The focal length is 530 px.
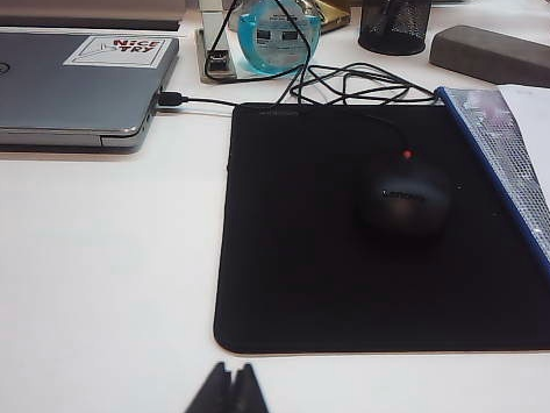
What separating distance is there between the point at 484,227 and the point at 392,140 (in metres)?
0.127

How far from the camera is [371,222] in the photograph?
338 mm

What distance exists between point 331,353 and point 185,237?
0.124 metres

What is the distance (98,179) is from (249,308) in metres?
0.174

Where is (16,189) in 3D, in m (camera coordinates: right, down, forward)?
(-0.184, -0.013, 0.382)

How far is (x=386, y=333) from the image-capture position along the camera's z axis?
279mm

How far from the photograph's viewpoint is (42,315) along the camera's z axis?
0.288 meters

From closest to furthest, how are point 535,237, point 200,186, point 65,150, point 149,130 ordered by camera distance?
point 535,237
point 200,186
point 65,150
point 149,130

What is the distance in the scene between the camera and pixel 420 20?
629 mm

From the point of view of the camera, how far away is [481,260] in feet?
1.070

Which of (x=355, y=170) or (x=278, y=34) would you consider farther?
(x=278, y=34)

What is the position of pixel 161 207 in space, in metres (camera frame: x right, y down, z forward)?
(-0.079, 0.001, 0.369)

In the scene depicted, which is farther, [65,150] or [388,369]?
[65,150]

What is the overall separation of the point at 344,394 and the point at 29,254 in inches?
8.07

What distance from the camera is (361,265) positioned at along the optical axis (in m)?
0.320

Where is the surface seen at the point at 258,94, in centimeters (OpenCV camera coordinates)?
(-1.6, -11.3, 52.9)

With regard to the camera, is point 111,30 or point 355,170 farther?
point 111,30

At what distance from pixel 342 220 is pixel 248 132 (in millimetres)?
142

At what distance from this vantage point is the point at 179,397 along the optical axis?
0.822 feet

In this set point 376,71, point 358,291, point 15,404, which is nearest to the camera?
point 15,404

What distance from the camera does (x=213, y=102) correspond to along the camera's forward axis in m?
0.501

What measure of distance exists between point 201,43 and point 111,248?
363 mm

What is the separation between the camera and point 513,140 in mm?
421
